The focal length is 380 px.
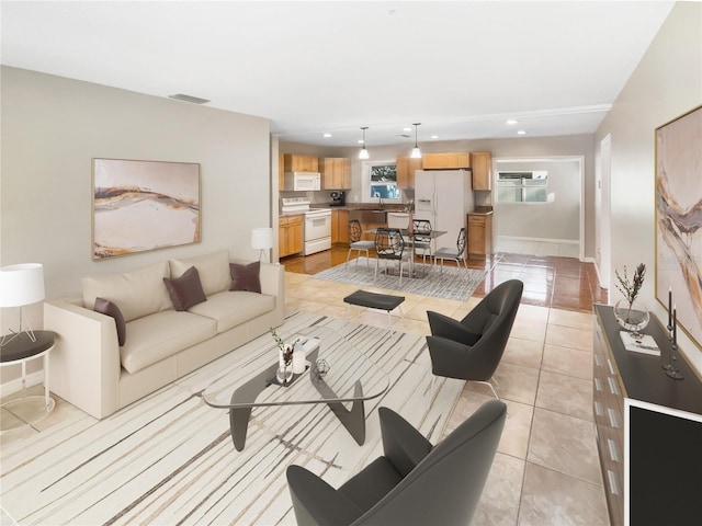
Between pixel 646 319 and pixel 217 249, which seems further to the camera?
pixel 217 249

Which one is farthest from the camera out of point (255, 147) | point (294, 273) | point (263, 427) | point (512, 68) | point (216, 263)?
point (294, 273)

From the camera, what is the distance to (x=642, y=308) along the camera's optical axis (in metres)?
2.14

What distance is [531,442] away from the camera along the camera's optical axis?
247 cm

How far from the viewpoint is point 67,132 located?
331 centimetres

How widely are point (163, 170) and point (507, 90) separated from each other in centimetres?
371

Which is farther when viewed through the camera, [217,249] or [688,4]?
[217,249]

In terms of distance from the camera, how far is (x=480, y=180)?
851 centimetres

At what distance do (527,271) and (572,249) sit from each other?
329 cm

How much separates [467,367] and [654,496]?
1337 millimetres

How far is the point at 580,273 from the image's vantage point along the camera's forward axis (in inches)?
275

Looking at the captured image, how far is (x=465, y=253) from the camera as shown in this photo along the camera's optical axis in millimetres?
8359

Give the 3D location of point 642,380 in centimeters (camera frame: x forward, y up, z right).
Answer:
(165, -50, 125)

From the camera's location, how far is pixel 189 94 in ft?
13.1

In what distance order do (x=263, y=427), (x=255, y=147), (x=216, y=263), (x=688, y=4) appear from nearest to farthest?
(x=688, y=4) → (x=263, y=427) → (x=216, y=263) → (x=255, y=147)

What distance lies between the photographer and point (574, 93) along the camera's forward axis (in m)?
4.14

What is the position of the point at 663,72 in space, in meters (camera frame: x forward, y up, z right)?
(2.38, 1.18, 1.93)

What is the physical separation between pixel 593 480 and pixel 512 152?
294 inches

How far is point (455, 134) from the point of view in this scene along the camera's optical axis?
24.9 ft

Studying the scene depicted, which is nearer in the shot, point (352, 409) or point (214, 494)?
point (214, 494)

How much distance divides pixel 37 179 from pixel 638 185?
4.83 meters

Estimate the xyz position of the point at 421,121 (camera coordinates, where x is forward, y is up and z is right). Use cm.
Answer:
(586, 216, 108)

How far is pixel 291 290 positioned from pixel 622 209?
4.37 m
